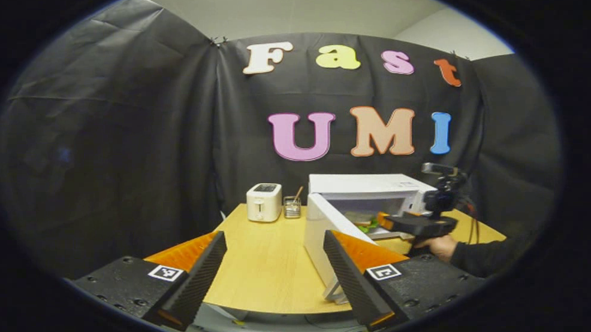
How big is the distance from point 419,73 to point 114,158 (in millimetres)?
1401

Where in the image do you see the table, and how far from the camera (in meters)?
(264, 260), 0.490 meters

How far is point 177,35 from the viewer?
1.664 feet

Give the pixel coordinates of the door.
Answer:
(318,232)

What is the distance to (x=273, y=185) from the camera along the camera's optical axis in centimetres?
89.2

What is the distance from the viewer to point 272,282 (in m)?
0.389

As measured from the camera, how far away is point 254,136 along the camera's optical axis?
929 millimetres

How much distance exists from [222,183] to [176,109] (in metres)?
0.527

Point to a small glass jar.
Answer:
(291, 206)

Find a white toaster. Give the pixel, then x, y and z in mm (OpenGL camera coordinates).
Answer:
(264, 203), at (-120, -168, -737)

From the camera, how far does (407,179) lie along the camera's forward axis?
25.98 inches

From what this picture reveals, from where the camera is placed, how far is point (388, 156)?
0.900 metres

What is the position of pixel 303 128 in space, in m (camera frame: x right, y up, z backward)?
(0.041, 0.205, -0.902)

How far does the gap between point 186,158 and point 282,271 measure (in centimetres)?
63.5

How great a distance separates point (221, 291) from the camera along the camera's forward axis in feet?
1.060

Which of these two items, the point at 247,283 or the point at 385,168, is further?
the point at 385,168

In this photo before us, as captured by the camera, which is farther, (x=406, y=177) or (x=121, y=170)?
(x=406, y=177)

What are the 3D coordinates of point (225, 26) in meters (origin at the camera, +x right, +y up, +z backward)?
(-0.559, 1.372, -1.145)

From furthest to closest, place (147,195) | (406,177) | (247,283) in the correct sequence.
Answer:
(406,177)
(147,195)
(247,283)

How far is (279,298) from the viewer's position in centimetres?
32.6

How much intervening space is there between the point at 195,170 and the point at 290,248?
1.889 feet

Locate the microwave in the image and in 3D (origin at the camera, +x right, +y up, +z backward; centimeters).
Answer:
(365,186), at (22.6, -7.4, -58.0)
